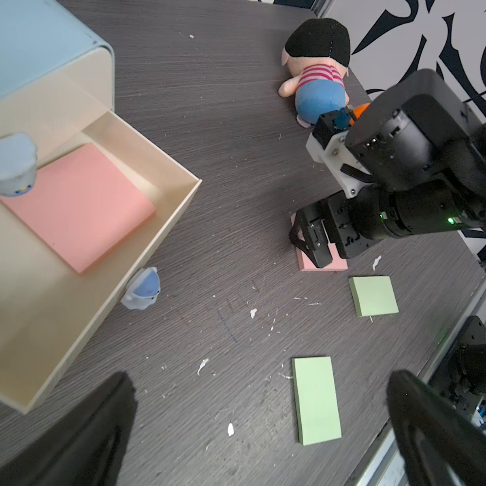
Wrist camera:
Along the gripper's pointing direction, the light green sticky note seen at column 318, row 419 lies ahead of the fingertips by 11.5 centimetres.
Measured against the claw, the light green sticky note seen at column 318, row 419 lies right.
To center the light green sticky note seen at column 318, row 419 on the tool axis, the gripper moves 6.7 centimetres to the right and 21.3 centimetres down.
